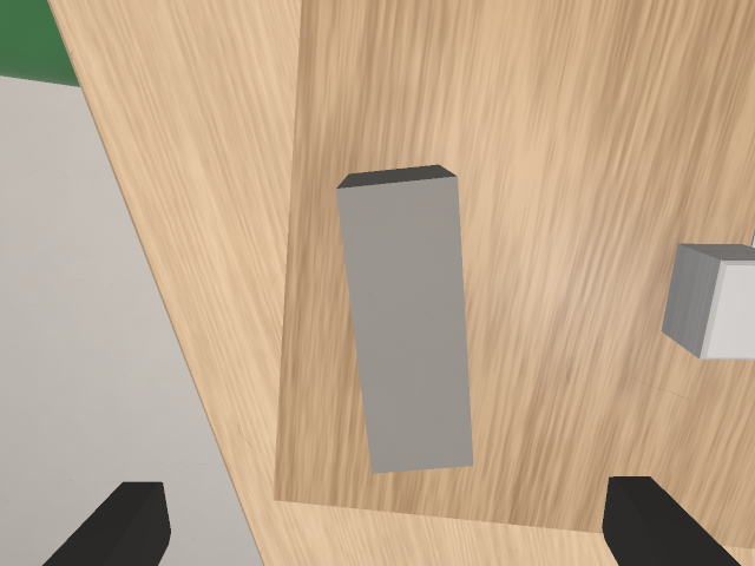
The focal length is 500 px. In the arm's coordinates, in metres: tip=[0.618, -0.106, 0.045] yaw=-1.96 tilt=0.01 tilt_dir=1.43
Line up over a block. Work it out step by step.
Block: pixel (408, 315)
Going straight down, the gripper lands at: (385, 355)
Error right in the image ≈ 0.007 m
Error up in the image ≈ 0.014 m
Image right, in the arm's axes = (cos(yaw), sin(yaw)) = (cos(-1.96), sin(-1.96)) = (-0.379, -0.925)
Image up, in the arm's axes = (-sin(yaw), cos(yaw)) = (0.925, -0.379)
Move = error right × image right + error up × image up = 0.007 × (-0.379, -0.925) + 0.014 × (0.925, -0.379) = (0.010, -0.012) m
New position = tip + move = (0.618, -0.106) + (0.010, -0.012) = (0.628, -0.118) m
Length of the move = √(0.010² + (-0.012)²) = 0.016 m
Lined up before moving (within 0.02 m)? 0.016 < 0.02, so yes
